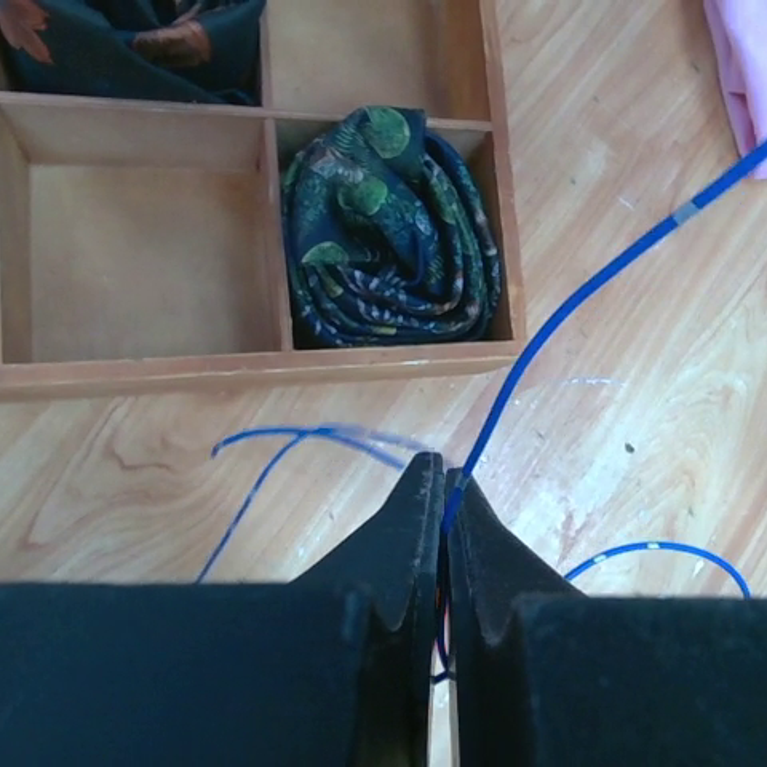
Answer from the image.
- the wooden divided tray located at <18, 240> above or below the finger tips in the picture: above
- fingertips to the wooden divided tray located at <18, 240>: 7.1 inches
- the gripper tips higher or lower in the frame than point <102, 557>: higher
